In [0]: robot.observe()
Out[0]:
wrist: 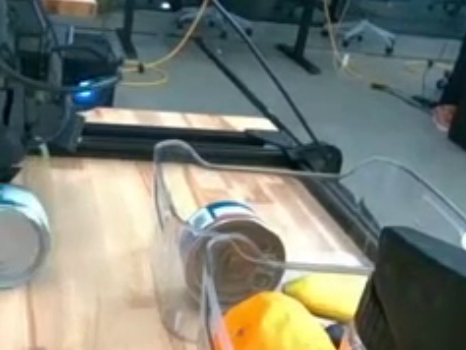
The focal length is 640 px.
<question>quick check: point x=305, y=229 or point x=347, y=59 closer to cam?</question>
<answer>Point x=305, y=229.</answer>
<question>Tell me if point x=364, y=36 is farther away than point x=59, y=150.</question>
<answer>Yes.</answer>
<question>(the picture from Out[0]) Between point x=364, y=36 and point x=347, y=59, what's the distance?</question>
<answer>28 cm.</answer>
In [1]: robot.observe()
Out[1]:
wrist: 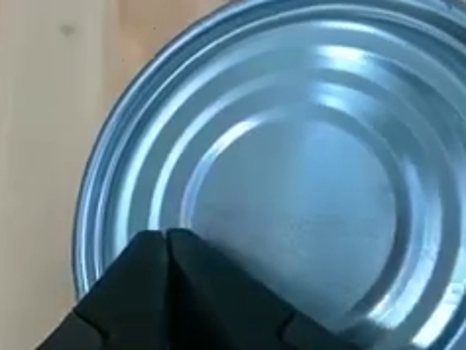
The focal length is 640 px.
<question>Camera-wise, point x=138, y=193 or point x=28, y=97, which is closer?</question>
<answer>Point x=138, y=193.</answer>
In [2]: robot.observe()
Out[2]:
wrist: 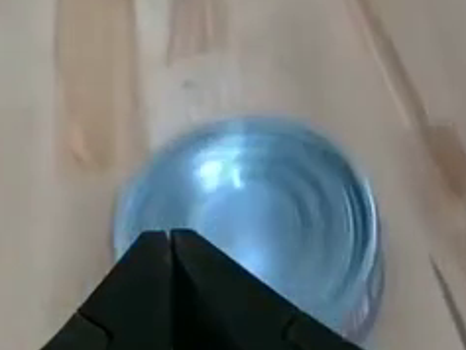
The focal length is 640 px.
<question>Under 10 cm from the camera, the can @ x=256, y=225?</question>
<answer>No.</answer>
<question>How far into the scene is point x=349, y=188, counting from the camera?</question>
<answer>22 cm.</answer>
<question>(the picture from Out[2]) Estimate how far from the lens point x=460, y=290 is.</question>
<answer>22 cm.</answer>
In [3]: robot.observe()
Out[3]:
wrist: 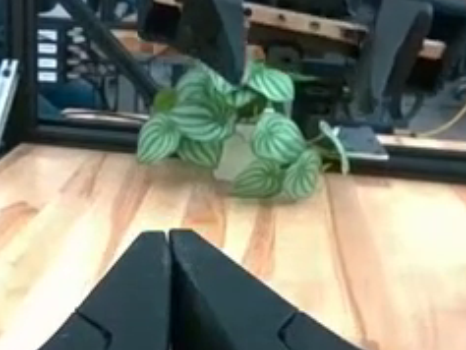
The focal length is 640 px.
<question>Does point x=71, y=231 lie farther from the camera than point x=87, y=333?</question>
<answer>Yes.</answer>
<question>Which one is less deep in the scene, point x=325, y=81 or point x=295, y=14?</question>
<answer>Point x=295, y=14.</answer>
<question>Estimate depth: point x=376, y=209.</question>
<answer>69 cm.</answer>
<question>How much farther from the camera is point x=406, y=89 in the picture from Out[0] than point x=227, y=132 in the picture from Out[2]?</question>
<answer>427 cm.</answer>
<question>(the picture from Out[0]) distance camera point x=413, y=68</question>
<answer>498 cm.</answer>
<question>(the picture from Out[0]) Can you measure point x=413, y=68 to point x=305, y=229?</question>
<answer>452 cm.</answer>
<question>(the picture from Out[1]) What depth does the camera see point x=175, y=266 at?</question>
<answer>9 cm.</answer>
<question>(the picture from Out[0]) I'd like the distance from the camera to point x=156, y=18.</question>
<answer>492 cm.</answer>
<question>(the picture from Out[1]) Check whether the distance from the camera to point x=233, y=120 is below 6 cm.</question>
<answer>No.</answer>
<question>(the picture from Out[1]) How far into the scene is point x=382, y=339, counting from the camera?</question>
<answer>10 cm.</answer>
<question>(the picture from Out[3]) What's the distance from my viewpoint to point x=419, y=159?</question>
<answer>81 cm.</answer>
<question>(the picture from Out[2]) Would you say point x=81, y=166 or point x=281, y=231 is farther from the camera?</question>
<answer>Point x=81, y=166.</answer>
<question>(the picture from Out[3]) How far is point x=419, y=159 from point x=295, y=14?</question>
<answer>47 cm.</answer>
